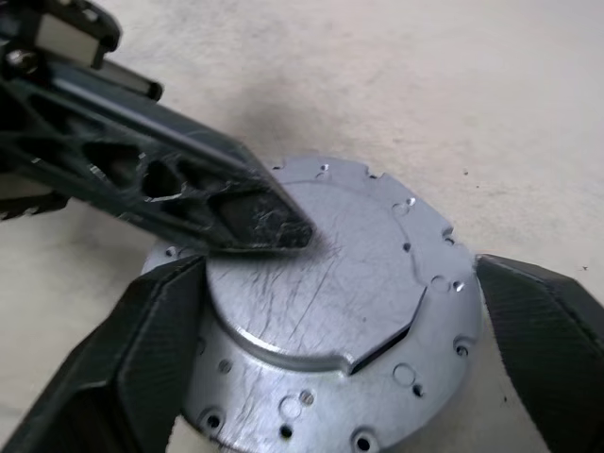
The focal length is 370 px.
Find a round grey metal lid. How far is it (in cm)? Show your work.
Pixel: (336, 344)
Opposite edges: (209, 292), (477, 336)
Span in pixels = √((477 - 209)² + (336 - 292)²) = 272 px
Actual span ≈ 6.2 cm
Distance from the camera = focal length · actual span / span in pixels = 370 · 6.2 / 272 = 8.4 cm
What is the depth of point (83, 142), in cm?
7.3
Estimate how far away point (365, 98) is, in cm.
17.1
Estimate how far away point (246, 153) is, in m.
0.075
